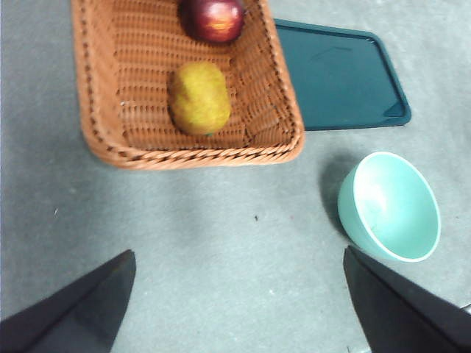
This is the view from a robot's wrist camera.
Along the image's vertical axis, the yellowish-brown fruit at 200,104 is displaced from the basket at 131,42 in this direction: down.
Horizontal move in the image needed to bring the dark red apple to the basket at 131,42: left.
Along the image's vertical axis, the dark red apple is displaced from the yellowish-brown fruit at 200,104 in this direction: up.
